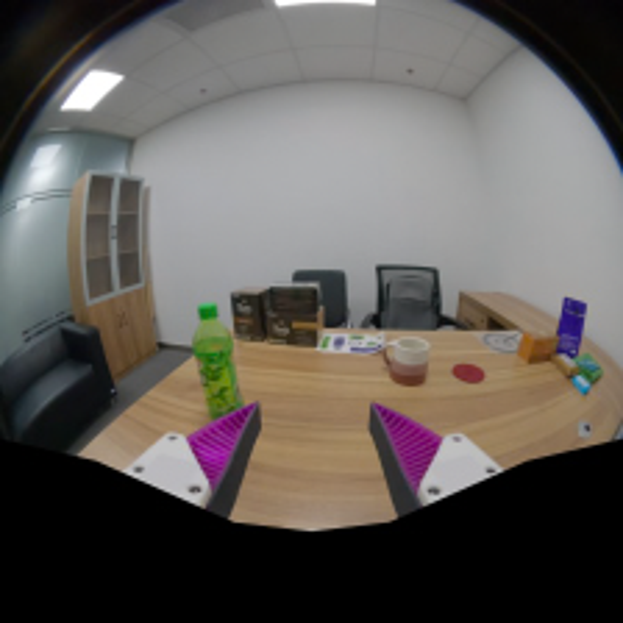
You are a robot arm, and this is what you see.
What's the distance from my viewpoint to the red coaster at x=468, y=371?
Roughly 47.6 cm from the viewpoint.
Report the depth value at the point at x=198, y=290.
Around 210.5 cm.
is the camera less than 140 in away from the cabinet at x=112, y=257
yes
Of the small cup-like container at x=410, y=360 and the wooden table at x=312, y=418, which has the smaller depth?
It's the wooden table.
